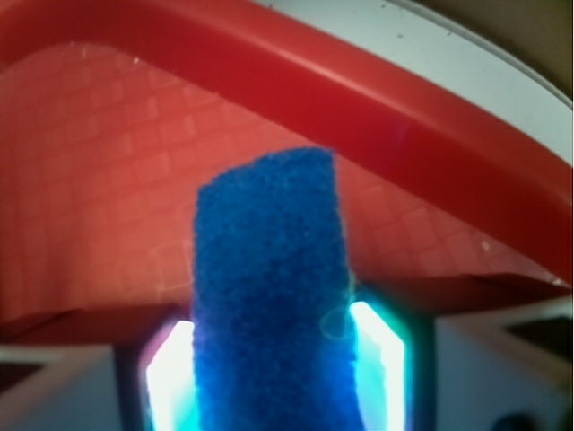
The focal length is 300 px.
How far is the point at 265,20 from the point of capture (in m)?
0.06

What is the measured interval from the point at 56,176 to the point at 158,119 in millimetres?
30

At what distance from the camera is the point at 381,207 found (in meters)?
0.07

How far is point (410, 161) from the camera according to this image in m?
0.07

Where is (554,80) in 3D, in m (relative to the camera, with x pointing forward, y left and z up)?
(0.083, -0.091, 0.045)

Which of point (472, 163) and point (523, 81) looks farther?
point (523, 81)

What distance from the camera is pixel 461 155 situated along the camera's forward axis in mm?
61

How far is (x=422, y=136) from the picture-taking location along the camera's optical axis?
2.43 inches

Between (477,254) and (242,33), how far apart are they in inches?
3.02

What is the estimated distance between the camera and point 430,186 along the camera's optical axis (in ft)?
0.23

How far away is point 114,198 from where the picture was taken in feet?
0.24

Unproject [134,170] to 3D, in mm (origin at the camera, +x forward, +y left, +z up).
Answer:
(74, 35, 13)

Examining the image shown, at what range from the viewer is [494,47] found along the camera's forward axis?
0.277 ft

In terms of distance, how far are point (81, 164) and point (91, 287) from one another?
0.03 meters

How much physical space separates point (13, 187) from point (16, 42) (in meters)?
0.04

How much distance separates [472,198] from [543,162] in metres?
0.02

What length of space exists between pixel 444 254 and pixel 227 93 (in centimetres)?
6.9

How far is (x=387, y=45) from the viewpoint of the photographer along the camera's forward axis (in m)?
0.08

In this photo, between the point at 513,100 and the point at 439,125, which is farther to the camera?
the point at 513,100

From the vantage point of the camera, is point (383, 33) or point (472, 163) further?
point (383, 33)

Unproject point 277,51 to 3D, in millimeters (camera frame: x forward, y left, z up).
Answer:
(62, -1, 36)
